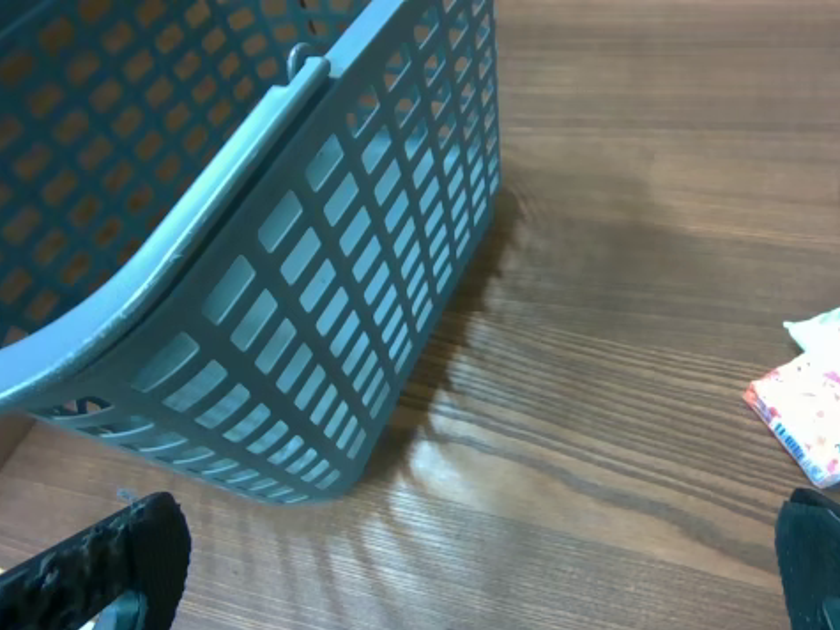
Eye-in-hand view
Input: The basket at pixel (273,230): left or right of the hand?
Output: left
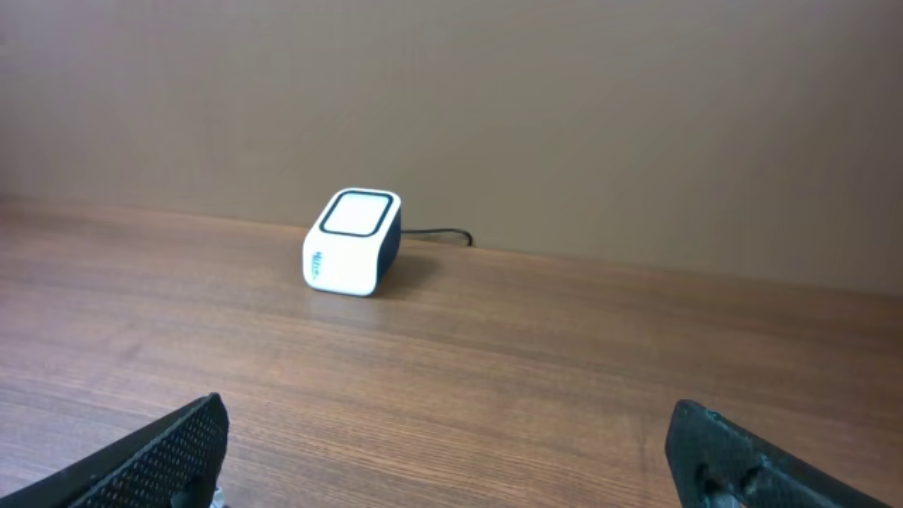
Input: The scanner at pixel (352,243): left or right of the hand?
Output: left
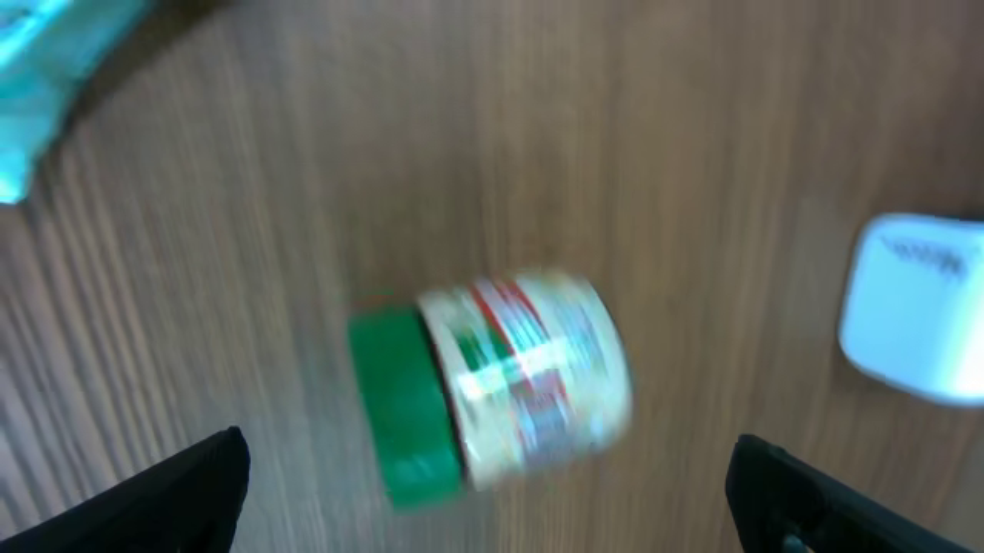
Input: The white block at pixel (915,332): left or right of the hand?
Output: right
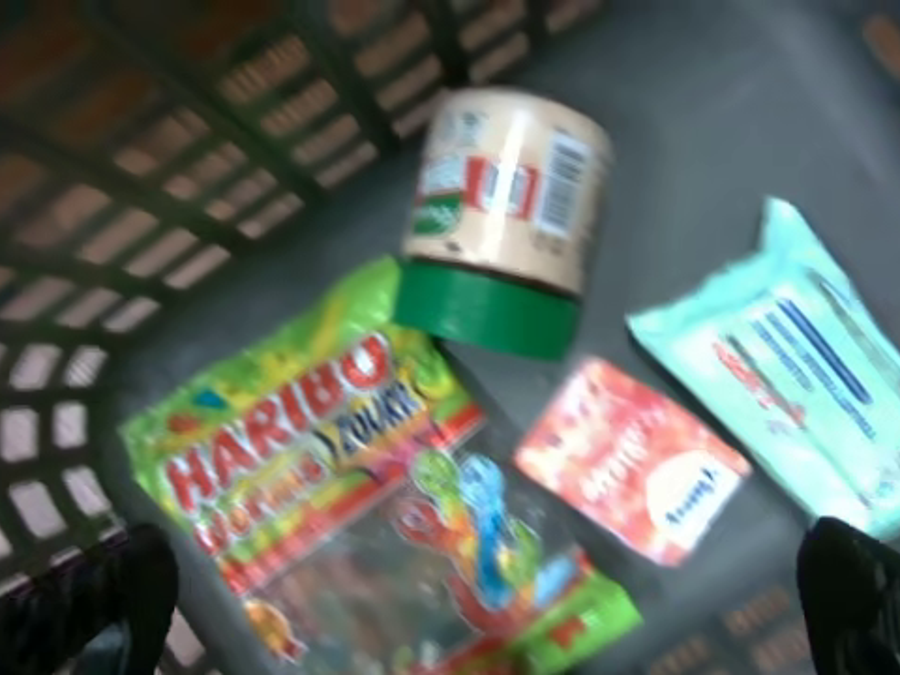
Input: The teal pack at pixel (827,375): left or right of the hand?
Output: right
